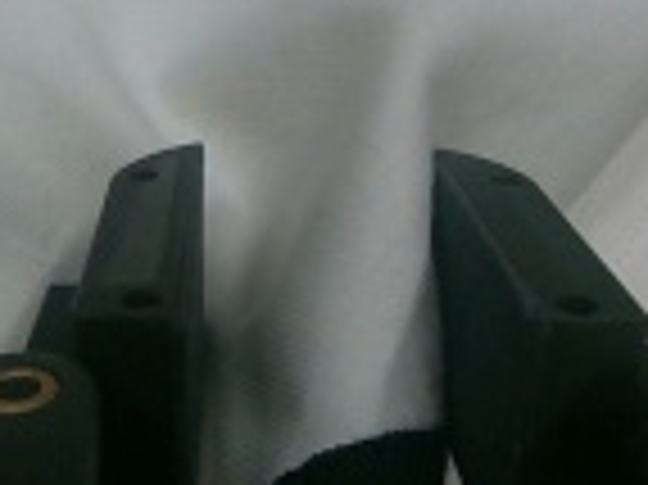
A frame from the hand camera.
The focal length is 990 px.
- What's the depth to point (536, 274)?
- Approximately 7.8 centimeters
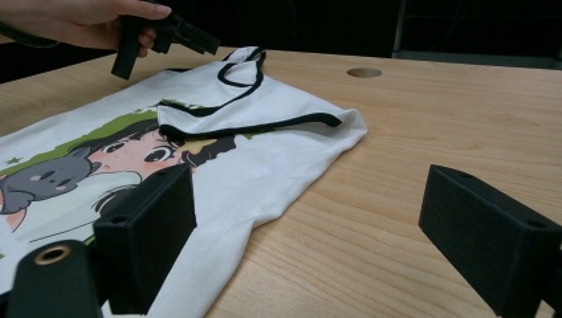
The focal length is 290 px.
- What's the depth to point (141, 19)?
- Approximately 38.7 centimeters
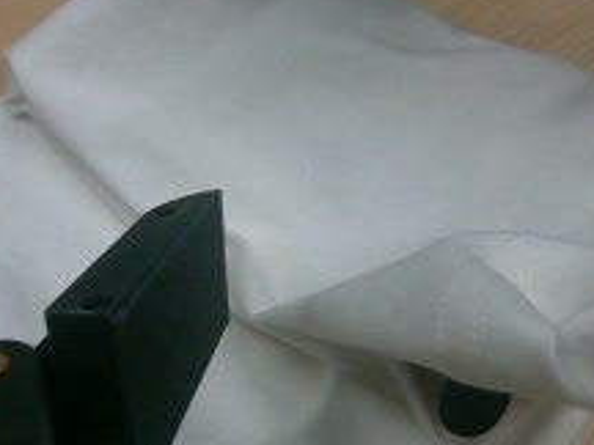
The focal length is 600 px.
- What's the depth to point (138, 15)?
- Approximately 17.6 centimeters
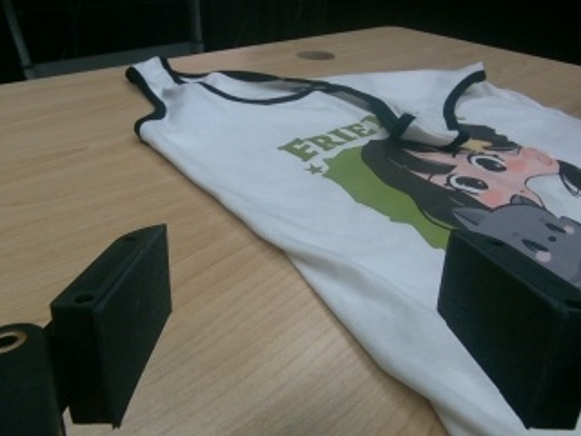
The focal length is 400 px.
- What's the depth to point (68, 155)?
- Approximately 26.8 centimeters
